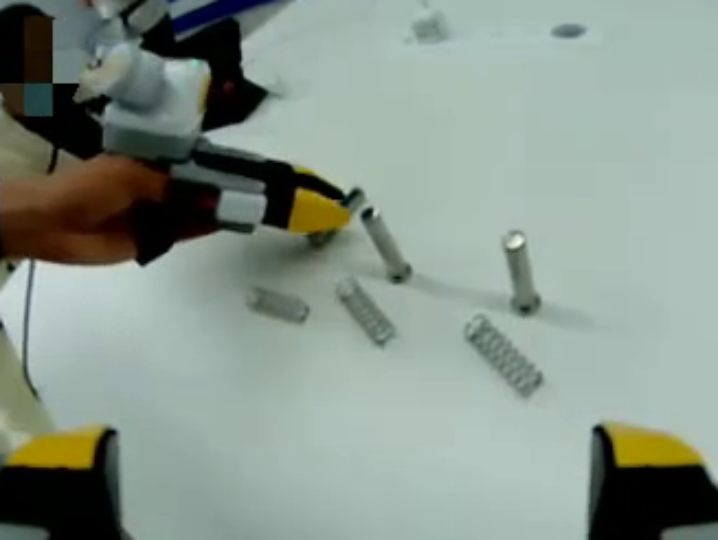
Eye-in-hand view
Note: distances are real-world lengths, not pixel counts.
* **point (490, 135) to point (473, 253) straight line:** 5.0 in.
* **point (55, 288) to point (398, 150) dist:** 17.9 in.
* **camera distance point (75, 347) minus point (378, 240):** 4.8 in.
* **point (398, 150) camera distance:** 15.3 in.
* **point (473, 253) observed depth:** 11.3 in.
* **camera-to-point (315, 299) distance:** 12.5 in.
